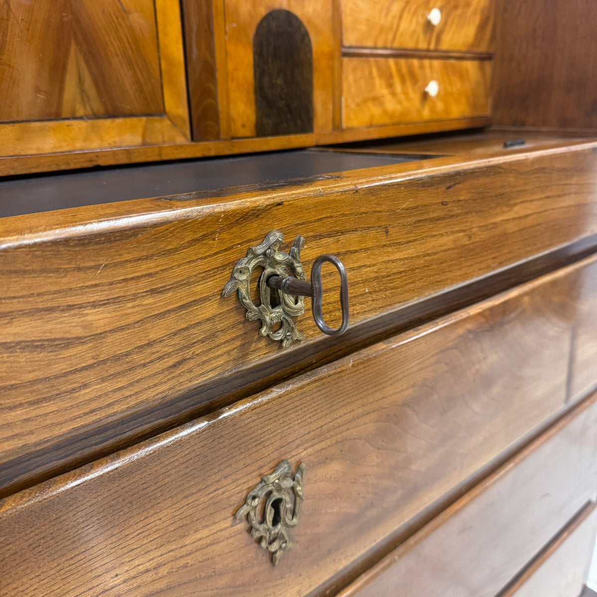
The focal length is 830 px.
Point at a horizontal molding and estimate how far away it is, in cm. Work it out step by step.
Location: (412, 53)
Opposite edges: (342, 51), (492, 56)
Size in the image = √((492 - 342)² + (56 - 51)²) = 150 px
Real size ≈ 21.3 cm
Depth = focal length · real size / size in the image = 830 · 21.3 / 150 = 117.9 cm
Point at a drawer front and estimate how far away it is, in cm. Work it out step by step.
Location: (409, 92)
Opposite edges: (342, 93), (489, 86)
Size in the image = √((489 - 342)² + (93 - 86)²) = 147 px
Real size ≈ 21.2 cm
Depth = focal length · real size / size in the image = 830 · 21.2 / 147 = 119.7 cm
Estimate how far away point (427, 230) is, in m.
0.859
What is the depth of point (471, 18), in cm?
127.1
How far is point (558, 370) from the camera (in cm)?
112.3
